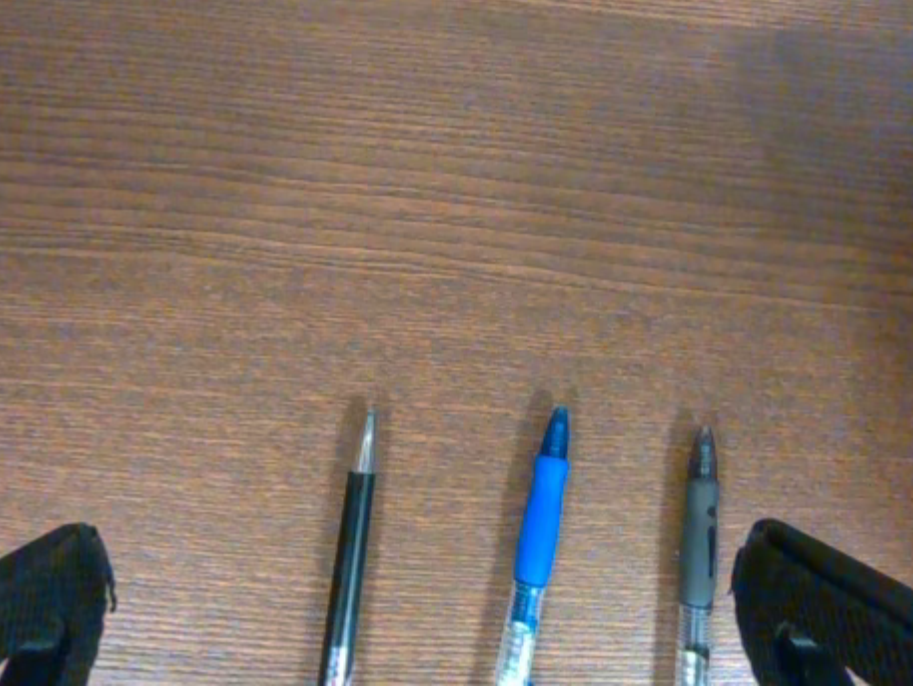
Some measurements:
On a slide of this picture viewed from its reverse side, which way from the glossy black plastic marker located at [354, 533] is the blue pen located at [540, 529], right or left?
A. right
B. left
B. left
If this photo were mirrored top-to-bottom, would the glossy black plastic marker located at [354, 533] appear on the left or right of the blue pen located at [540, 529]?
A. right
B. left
B. left
